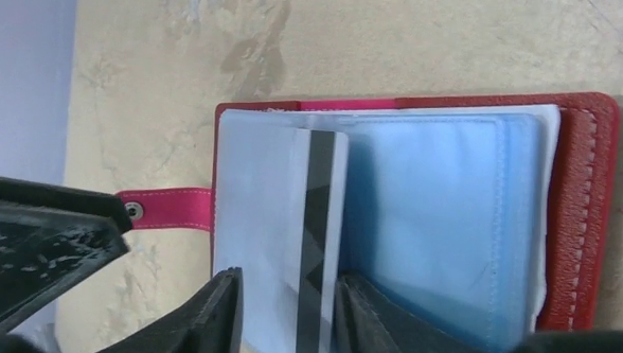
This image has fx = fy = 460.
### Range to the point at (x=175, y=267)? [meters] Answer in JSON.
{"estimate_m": 0.256}

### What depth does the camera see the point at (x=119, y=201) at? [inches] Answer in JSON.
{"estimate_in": 6.8}

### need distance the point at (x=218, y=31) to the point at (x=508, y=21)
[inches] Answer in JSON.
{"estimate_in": 5.6}

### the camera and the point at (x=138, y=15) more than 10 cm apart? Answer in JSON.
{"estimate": true}

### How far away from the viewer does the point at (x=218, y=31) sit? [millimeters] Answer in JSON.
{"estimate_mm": 218}

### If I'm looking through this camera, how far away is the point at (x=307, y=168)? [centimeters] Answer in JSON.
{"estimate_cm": 13.7}

